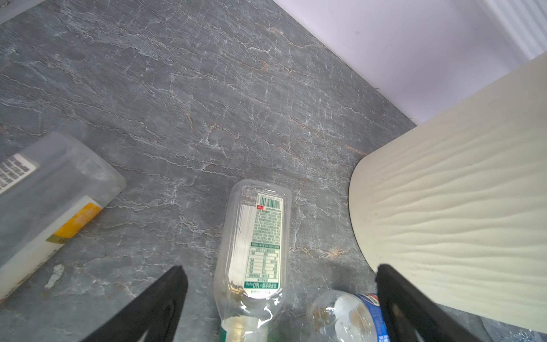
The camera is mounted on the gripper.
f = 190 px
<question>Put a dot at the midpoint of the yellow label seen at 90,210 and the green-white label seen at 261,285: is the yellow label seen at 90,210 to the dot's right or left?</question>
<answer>left</answer>
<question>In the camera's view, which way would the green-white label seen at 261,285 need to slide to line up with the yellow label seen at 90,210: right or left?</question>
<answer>left</answer>
